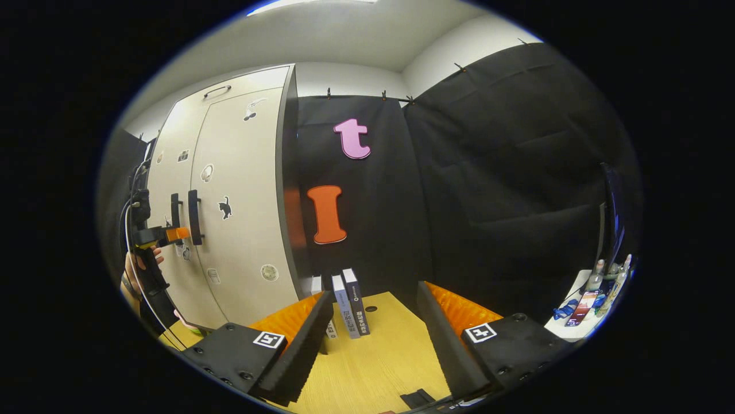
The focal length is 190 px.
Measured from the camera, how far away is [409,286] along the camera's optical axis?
100.2 centimetres

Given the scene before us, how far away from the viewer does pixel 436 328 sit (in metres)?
0.085

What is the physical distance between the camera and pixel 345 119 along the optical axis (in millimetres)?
948

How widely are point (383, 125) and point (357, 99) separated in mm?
281

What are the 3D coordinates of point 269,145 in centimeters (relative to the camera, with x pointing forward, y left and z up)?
(37.1, 24.0, 18.1)

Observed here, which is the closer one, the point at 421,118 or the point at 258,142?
the point at 258,142

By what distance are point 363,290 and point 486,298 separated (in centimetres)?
69.5

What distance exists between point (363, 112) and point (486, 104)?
733 mm

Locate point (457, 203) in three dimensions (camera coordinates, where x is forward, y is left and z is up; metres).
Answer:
(0.881, -0.471, 0.045)

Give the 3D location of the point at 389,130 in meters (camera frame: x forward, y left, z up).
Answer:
(1.027, -0.127, 0.566)

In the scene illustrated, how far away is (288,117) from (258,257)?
1.521 feet

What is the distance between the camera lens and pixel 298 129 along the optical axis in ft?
2.776

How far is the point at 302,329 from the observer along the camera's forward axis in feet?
0.273

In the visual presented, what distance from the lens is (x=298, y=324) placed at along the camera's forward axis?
0.089 metres

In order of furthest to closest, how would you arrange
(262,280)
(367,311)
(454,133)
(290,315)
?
(454,133) > (367,311) > (262,280) > (290,315)

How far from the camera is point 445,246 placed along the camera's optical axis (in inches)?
37.48

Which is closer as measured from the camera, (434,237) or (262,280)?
(262,280)

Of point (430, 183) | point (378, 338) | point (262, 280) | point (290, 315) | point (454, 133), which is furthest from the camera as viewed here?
point (430, 183)

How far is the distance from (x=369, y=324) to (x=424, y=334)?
9.20 inches

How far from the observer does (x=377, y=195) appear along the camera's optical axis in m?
0.967

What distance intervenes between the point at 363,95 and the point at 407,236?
1088mm

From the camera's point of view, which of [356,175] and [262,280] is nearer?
[262,280]

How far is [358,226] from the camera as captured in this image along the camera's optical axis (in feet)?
3.048
